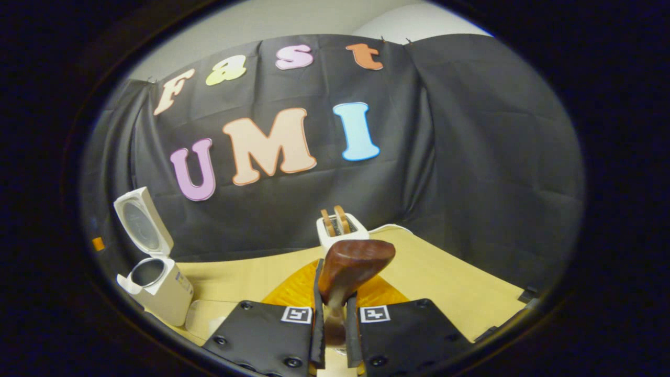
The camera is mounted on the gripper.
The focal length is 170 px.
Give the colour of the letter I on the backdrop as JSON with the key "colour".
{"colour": "light blue"}
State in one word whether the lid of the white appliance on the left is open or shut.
Open
Taking depth into account, what's the distance between the spot at pixel (356, 262) and the toaster at pixel (340, 228)? I need it in inches. Just the number.
15.6
What is the distance between the camera and the spot at pixel (356, 262)? I need it in inches. Just the number.
2.6
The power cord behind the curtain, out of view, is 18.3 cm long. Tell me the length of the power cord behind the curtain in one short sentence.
The power cord behind the curtain is 18.3 cm long.
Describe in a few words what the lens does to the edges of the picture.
Fisheye distortion with dark, rounded edges
Is it the spot at (389, 141) or the toaster at pixel (340, 228) that's farther from the camera?
spot at (389, 141)
Find the depth of the spot at (248, 157). I need it in inches. Just the number.
23.7
